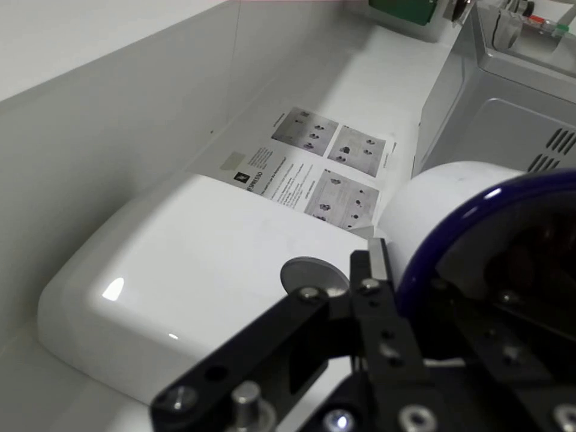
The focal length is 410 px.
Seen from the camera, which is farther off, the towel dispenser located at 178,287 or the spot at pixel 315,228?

spot at pixel 315,228

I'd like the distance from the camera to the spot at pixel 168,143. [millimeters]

633

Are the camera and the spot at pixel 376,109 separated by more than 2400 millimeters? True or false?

False

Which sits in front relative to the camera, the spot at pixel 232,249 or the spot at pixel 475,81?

spot at pixel 232,249

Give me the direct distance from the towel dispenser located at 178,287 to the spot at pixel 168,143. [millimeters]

297

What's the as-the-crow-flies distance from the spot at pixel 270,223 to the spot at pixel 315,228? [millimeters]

58

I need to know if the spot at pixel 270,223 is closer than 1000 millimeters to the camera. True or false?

True

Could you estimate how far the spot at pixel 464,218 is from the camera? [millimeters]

120

